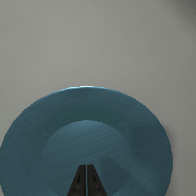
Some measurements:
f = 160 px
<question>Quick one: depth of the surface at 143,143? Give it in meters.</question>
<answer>0.217 meters</answer>
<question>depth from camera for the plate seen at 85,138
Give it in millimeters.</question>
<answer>215 millimeters</answer>
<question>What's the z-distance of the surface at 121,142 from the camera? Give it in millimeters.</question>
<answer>221 millimeters</answer>
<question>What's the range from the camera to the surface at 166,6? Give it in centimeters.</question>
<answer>19.8 centimeters</answer>
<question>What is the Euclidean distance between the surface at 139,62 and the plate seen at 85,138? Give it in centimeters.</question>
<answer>12.1 centimeters</answer>
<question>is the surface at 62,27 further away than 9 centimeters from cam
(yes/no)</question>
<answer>yes</answer>
